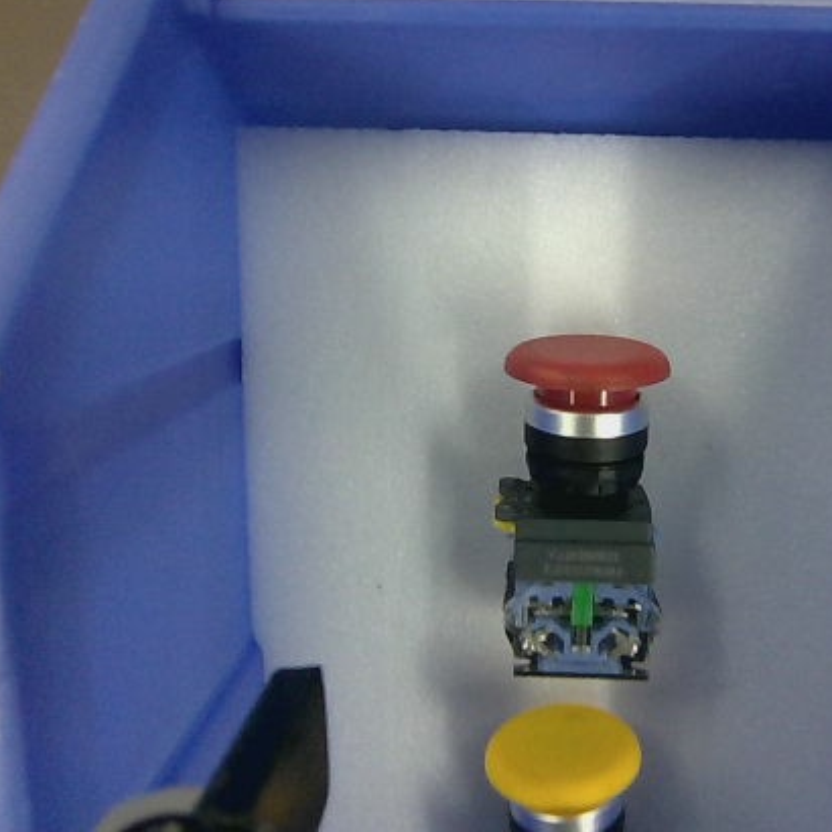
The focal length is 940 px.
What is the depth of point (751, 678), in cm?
25.5
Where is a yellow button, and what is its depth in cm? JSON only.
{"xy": [563, 759], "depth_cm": 23.1}
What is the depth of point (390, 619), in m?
0.254
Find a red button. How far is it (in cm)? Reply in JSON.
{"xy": [581, 374], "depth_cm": 20.8}
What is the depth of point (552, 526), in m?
0.216
